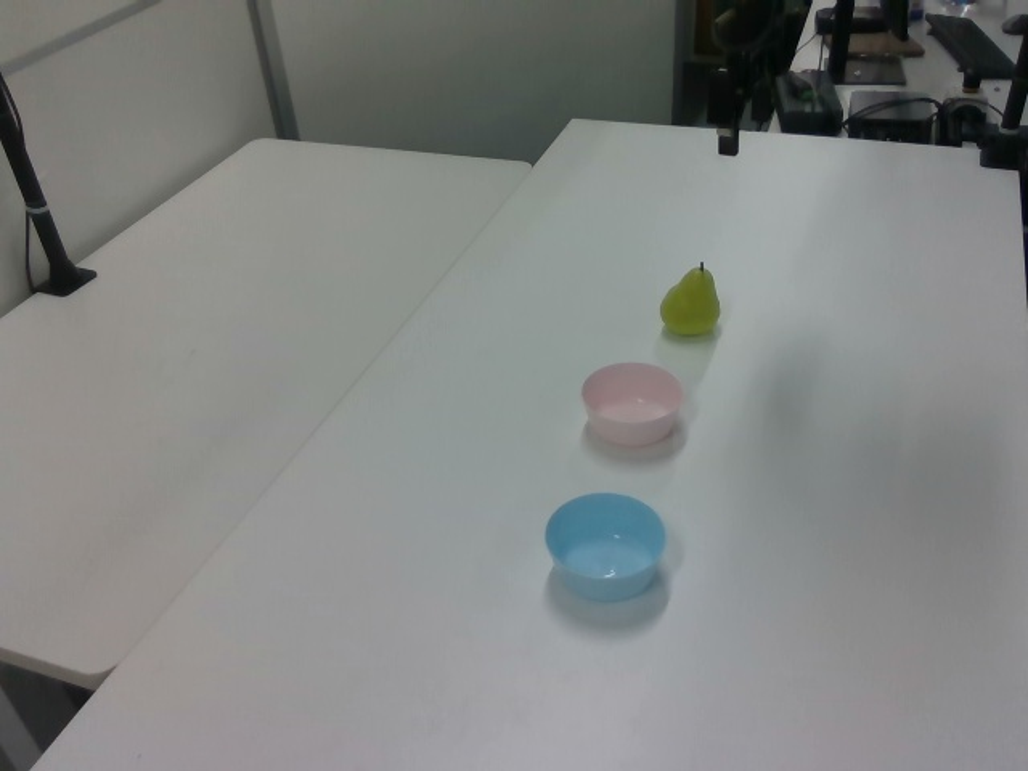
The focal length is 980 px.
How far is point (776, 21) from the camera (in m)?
1.01
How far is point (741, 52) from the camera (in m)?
1.02
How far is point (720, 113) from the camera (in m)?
1.06
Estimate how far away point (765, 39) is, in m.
1.02
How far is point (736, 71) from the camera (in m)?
1.03
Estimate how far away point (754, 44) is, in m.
1.02
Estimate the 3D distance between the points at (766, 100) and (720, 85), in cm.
12.9
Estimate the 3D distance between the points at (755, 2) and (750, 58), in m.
0.06
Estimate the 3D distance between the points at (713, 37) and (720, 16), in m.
0.03
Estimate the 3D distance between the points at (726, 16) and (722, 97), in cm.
8.0
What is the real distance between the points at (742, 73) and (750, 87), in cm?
2.1
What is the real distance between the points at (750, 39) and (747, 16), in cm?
2.4
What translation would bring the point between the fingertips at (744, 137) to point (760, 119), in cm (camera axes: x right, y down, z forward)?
2.5, -2.7, 2.5
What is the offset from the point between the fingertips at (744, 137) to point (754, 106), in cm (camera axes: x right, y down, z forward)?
1.6, -4.0, 1.9
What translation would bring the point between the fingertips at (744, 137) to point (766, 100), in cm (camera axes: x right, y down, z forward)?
2.7, -4.4, 0.6
